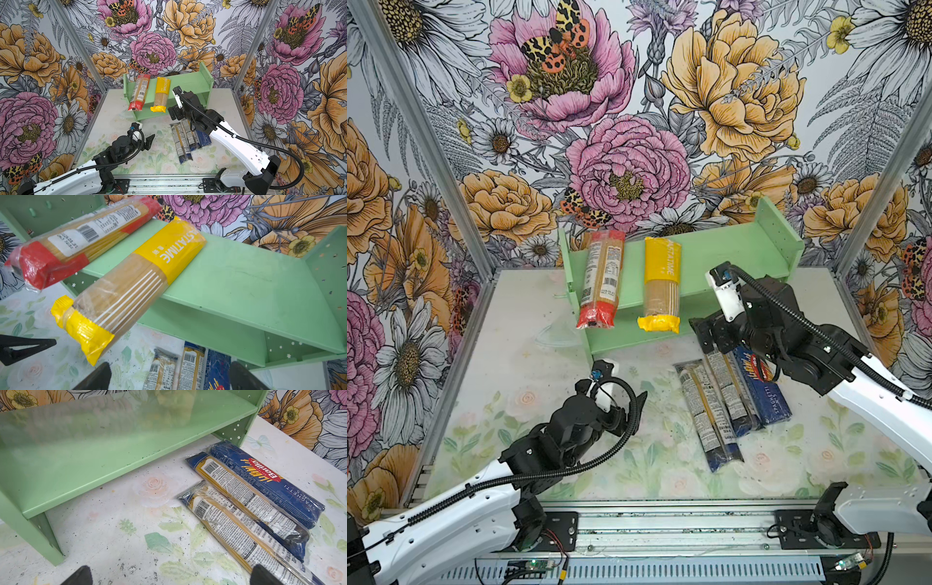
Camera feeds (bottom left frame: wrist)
Does the dark blue Barilla box near column 273, row 485 sit on the left-hand side of the gripper in this picture? (Y/N)
N
Would the hand remain short of the dark blue Barilla box near column 273, row 485 following a 49 centimetres forward move along its axis? (Y/N)
N
